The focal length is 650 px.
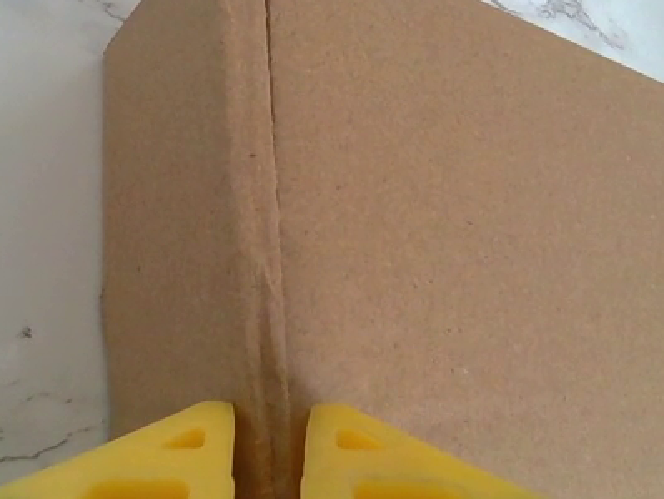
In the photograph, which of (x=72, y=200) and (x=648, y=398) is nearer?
(x=72, y=200)

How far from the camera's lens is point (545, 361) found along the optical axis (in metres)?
0.13

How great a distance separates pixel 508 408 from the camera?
12.1 centimetres

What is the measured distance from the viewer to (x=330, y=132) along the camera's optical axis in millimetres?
102

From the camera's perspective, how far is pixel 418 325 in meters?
0.11

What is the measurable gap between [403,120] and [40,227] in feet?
0.23

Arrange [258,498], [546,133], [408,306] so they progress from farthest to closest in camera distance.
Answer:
[546,133]
[408,306]
[258,498]

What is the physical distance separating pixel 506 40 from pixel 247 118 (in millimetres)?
70

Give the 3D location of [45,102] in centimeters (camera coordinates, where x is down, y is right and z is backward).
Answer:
(-2.9, -5.7, -12.3)

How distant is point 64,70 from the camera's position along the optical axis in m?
0.13

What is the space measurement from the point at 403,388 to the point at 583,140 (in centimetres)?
8.0

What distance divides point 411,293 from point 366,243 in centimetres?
1.2

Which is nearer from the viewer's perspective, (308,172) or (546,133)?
(308,172)

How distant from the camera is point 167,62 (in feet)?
0.35

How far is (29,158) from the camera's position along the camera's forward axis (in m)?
0.12

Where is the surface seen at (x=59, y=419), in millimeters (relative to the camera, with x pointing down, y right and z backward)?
(32, -50, -116)

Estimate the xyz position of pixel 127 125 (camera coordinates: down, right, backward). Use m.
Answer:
(-0.023, -0.038, -0.119)

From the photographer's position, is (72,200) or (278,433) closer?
(278,433)

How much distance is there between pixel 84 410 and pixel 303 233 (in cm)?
5.9

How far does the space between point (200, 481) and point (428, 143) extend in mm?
71

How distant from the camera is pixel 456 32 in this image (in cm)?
12.7

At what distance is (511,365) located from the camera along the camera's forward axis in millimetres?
123

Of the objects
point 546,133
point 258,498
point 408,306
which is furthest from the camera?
point 546,133
